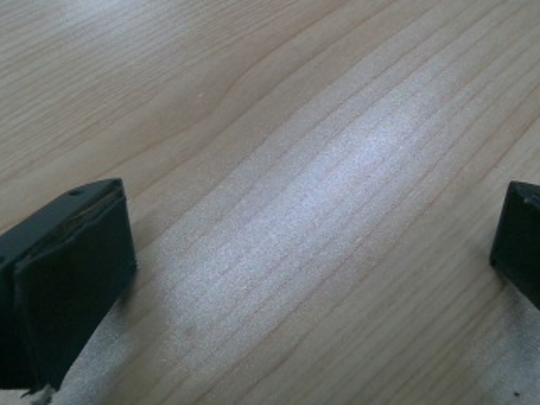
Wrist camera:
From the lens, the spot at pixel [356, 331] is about 0.091 m away.
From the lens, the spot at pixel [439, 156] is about 0.109 m away.
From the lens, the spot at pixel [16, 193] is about 0.107 m away.
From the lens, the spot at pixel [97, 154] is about 0.111 m away.
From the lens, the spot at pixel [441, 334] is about 0.090 m away.
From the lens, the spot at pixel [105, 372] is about 0.090 m away.
